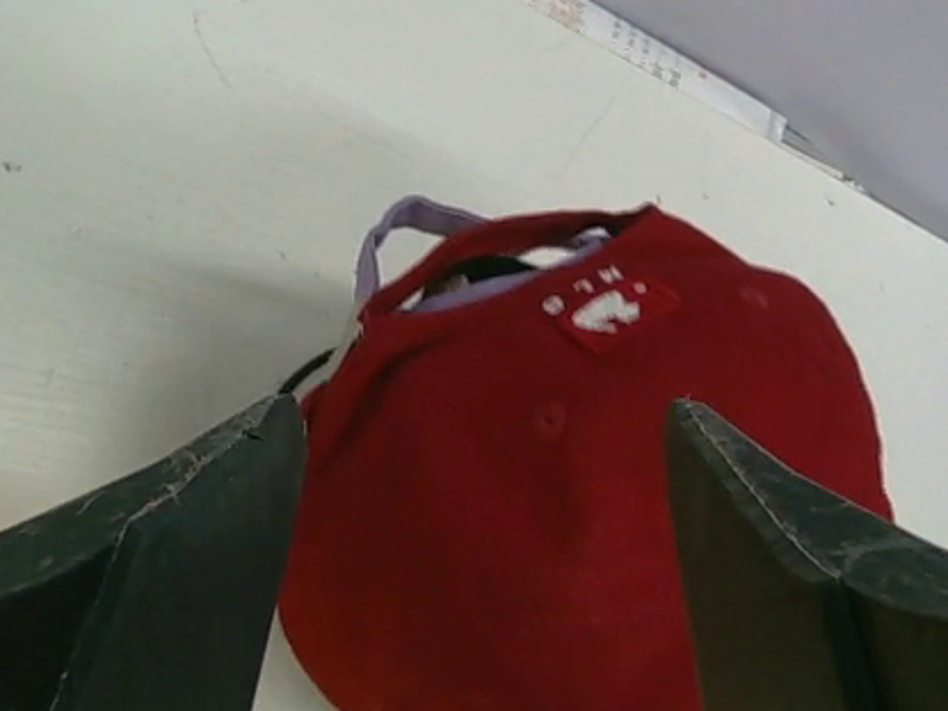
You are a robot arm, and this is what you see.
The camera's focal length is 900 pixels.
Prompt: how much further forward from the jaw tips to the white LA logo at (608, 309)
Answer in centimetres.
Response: 6.7

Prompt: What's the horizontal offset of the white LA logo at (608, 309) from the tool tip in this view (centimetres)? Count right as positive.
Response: 3.0

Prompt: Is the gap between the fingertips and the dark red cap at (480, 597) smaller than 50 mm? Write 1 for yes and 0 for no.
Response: 0

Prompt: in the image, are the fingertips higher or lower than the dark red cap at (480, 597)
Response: higher

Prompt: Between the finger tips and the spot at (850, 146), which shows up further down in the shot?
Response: the finger tips

